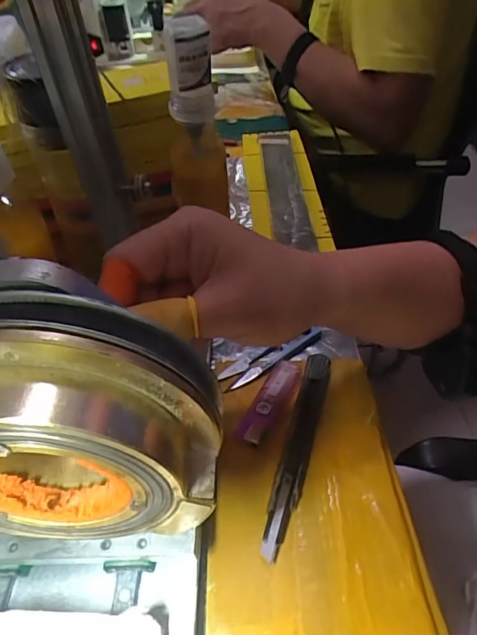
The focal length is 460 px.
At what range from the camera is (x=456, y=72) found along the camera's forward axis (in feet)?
2.563

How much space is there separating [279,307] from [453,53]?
74.4 cm

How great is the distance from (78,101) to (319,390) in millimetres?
254

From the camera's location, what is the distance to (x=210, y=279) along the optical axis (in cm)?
23.6

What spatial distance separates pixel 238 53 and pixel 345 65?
23.7 cm

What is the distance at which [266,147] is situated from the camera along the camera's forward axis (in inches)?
24.73

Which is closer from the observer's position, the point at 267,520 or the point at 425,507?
the point at 267,520

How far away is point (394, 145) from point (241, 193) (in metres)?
0.394

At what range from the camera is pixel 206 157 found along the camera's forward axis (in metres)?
0.424

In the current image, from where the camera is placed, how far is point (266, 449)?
12.71 inches

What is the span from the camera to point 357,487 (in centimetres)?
30.5

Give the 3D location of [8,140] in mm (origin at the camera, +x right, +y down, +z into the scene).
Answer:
(-200, -154, 399)

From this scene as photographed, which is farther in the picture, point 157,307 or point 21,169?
point 21,169

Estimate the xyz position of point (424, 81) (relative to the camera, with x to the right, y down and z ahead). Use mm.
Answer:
(300, -381, 741)

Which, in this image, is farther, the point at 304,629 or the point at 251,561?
the point at 251,561

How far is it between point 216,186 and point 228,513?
0.291m

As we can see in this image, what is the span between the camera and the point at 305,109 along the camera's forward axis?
954 mm

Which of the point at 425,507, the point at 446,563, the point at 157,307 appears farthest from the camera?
the point at 425,507

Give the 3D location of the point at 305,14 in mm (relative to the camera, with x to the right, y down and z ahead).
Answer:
(167, -763, 1154)

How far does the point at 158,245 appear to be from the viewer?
0.780 feet

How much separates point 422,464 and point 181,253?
387mm

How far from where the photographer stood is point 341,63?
29.06 inches

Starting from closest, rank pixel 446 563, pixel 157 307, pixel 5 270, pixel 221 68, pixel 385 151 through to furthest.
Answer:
pixel 5 270 → pixel 157 307 → pixel 446 563 → pixel 385 151 → pixel 221 68
